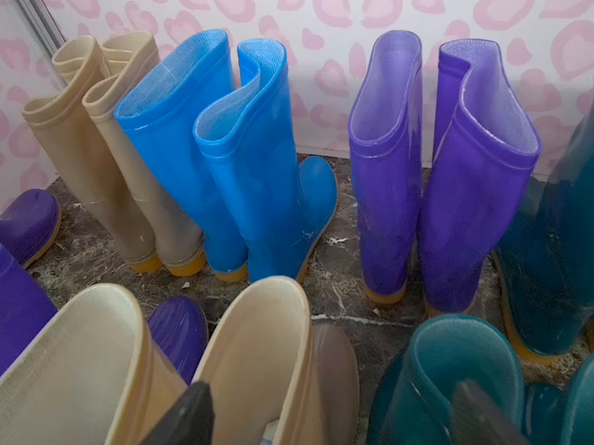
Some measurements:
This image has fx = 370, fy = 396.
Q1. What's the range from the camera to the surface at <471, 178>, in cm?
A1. The camera is 27.4 cm from the surface at <471, 178>.

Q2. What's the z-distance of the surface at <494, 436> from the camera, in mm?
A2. It's 74 mm away.

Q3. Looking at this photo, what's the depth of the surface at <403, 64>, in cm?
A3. Depth: 30.6 cm.

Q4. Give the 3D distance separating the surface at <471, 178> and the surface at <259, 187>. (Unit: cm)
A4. About 18.2 cm.

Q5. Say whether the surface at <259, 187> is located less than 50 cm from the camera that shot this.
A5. Yes.

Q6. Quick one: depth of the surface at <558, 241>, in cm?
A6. It's about 29.7 cm away.

